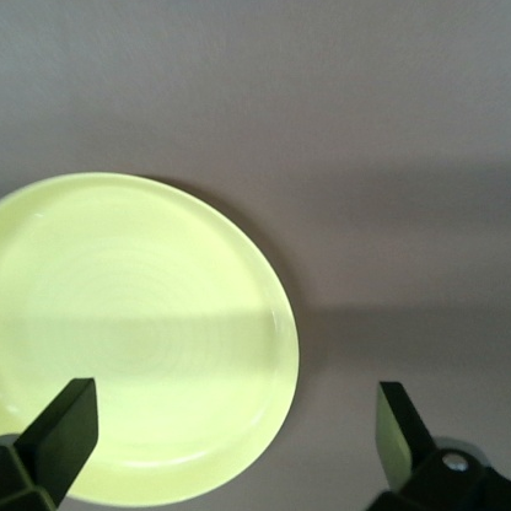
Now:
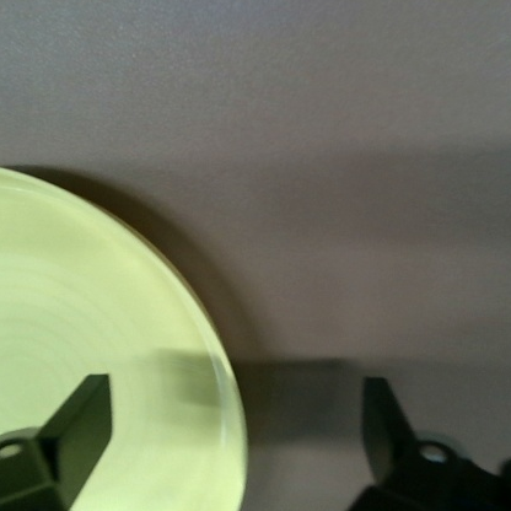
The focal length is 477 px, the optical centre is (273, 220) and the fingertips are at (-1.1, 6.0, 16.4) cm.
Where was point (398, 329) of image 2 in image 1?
[402, 286]
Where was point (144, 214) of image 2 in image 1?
[224, 207]
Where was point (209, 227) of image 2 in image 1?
[270, 217]
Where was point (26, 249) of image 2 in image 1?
[138, 234]
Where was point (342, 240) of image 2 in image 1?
[364, 226]
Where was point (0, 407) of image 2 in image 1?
[106, 350]
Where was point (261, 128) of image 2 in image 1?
[307, 149]
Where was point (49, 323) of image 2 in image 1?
[151, 287]
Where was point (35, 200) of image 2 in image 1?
[149, 198]
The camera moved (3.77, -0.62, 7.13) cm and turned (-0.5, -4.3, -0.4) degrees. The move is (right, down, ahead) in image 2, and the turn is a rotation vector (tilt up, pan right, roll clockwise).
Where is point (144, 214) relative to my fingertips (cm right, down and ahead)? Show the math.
In image 1: (224, 207)
Lens distortion: small
With the camera's turn undone = (224, 207) rotated by (0.5, 4.3, 0.4) degrees = (260, 203)
Parallax in x = 260 − 144 = 116 px
Pixels from centre = 260 − 273 = -13 px
Depth = (focal length × move right − pixels from centre × move ahead) / parallax = (477 × 3.77 − (-13) × 7.13) / 116 = (1798.29 − (-92.69)) / 116 = 1890.98 / 116 = 16.3 cm
Right of the camera = (x − centre x) × depth / focal length = (144 − 273) × 16.3 / 477 = -4.4 cm
Down from the camera = (y − centre y) × depth / focal length = (214 − 220) × 16.3 / 477 = -0.2 cm
Offset = (right, down, depth) − fingertips = (-4.4, -0.2, 16.3) − (-1.1, 6.0, 16.4) = (-3.3, -6.2, -0.1) cm
If I closed now, would that point be between the fingertips? no
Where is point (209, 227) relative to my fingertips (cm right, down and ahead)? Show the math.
In image 1: (270, 217)
Lens distortion: small
With the camera's turn undone = (270, 217) rotated by (0.5, 4.3, 0.4) degrees = (306, 213)
Parallax in x = 306 − 209 = 97 px
Pixels from centre = 306 − 273 = 33 px
Depth = (focal length × move right − pixels from centre × move ahead) / parallax = (477 × 3.77 − 33 × 7.13) / 97 = (1798.29 − 235.29) / 97 = 1563 / 97 = 16.1 cm
Right of the camera = (x − centre x) × depth / focal length = (209 − 273) × 16.1 / 477 = -2.2 cm
Down from the camera = (y − centre y) × depth / focal length = (227 − 220) × 16.1 / 477 = 0.2 cm
Offset = (right, down, depth) − fingertips = (-2.2, 0.2, 16.1) − (-1.1, 6.0, 16.4) = (-1.1, -5.8, -0.3) cm
If I closed now, would that point be between the fingertips? no
